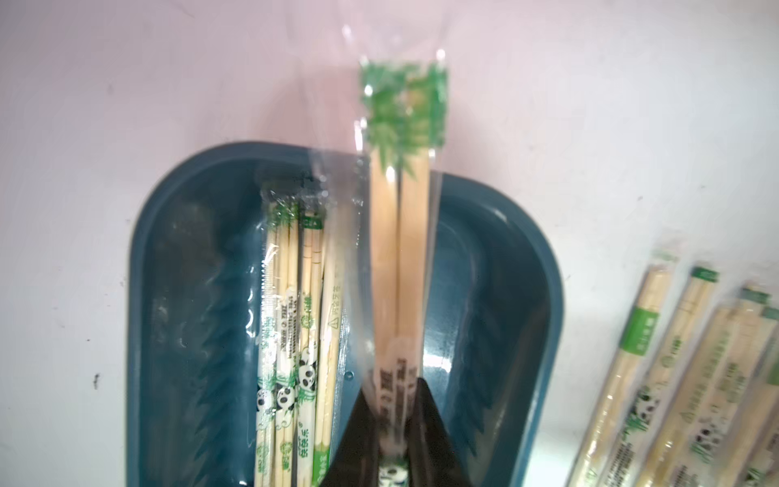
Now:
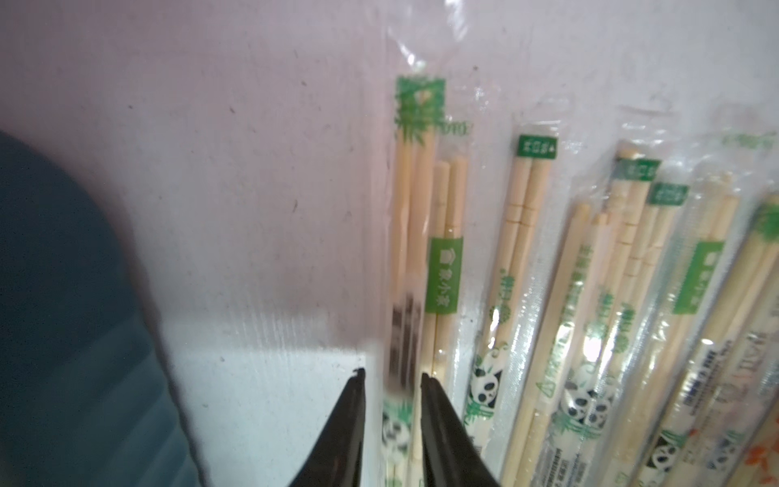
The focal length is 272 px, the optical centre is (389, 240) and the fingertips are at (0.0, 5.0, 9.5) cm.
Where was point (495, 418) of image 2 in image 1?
[648, 432]
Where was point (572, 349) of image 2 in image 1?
[708, 394]
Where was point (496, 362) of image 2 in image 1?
[659, 393]
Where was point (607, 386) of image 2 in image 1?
[722, 425]
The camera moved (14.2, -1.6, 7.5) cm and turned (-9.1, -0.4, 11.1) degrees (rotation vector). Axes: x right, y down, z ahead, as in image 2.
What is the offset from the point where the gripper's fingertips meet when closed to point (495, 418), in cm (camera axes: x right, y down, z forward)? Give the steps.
Same point in image 1: (648, 432)
Lens distortion: small
With the camera's turn undone = (648, 432) rotated by (9.1, 0.4, -11.1) degrees = (657, 327)
Shift in x = 657 - 495 = 162 px
Pixels from centre = 657 - 389 = 268 px
Depth = (focal length * move right - pixels from centre * move ahead) / shift = (272 * 14.2 - 268 * 7.5) / 162 = (3862.4 - 2010) / 162 = 1852.4 / 162 = 11.4 cm
Right of the camera: about 4.4 cm
Down from the camera: about 7.0 cm
From the fingertips = (right, down, depth) - fingertips = (4.4, 7.0, 11.4) - (0.0, 5.0, 9.5) = (4.4, 2.0, 1.9) cm
Would closing now pinch that exact spot? no
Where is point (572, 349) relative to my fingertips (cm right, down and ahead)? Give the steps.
Same point in image 1: (708, 394)
Lens distortion: small
With the camera's turn undone = (708, 394) rotated by (9.1, 0.4, -11.1) degrees = (713, 283)
Shift in x = 713 - 572 = 141 px
Pixels from centre = 713 - 389 = 324 px
Depth = (focal length * move right - pixels from centre * move ahead) / shift = (272 * 14.2 - 324 * 7.5) / 141 = (3862.4 - 2430) / 141 = 1432.4 / 141 = 10.2 cm
Right of the camera: about 6.9 cm
Down from the camera: about 3.8 cm
From the fingertips = (right, down, depth) - fingertips = (6.9, 3.8, 10.2) - (0.0, 5.0, 9.5) = (6.9, -1.2, 0.7) cm
Would closing now pinch that exact spot? no
